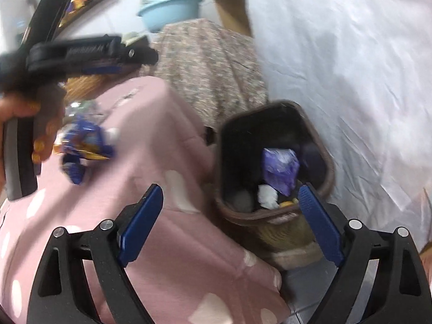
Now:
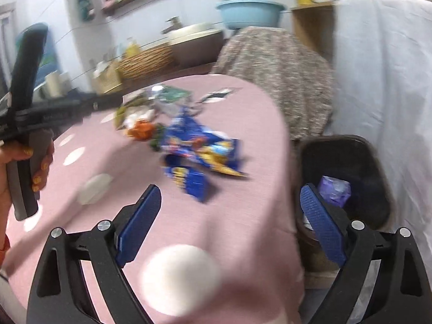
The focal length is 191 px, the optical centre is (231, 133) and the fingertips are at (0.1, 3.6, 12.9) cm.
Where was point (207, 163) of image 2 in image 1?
[81, 153]
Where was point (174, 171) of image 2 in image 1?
[64, 166]
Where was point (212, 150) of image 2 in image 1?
[86, 142]
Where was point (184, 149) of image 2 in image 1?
[68, 147]
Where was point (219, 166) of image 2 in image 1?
[91, 154]
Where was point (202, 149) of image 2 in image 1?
[79, 143]
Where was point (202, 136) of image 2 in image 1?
[81, 132]
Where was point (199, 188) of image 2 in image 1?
[77, 176]
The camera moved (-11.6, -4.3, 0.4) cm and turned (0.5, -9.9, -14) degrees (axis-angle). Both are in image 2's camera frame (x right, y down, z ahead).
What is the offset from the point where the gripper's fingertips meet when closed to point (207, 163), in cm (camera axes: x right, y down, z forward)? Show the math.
Same point in image 1: (81, 153)
Lens distortion: too large to triangulate
Depth ≈ 19.0 cm
Right of the camera = (x - centre x) × depth / focal length = (207 - 231) × 19.0 / 191 = -2.4 cm
Down from the camera = (y - centre y) × depth / focal length = (163 - 133) × 19.0 / 191 = 3.0 cm
Offset = (right, down, depth) - fingertips = (-2.4, 3.0, 19.0) - (0.1, 3.6, 12.9) = (-2.5, -0.6, 6.1) cm
If I closed now, would that point be between the fingertips? no
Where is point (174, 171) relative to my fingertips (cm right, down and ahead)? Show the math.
Same point in image 1: (64, 166)
Lens distortion: too large to triangulate
Depth ≈ 18.9 cm
Right of the camera ≈ -5.9 cm
Down from the camera ≈ 4.0 cm
Offset = (right, down, depth) - fingertips = (-5.9, 4.0, 18.9) - (0.1, 3.6, 12.9) = (-6.0, 0.4, 6.0) cm
If I closed now, would that point be between the fingertips? no
